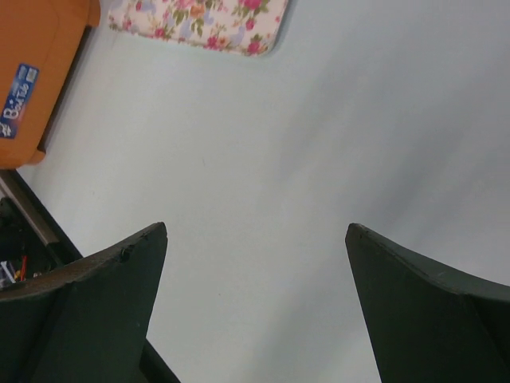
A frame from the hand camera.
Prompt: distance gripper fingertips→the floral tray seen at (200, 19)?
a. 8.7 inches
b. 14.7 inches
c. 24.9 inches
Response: b.

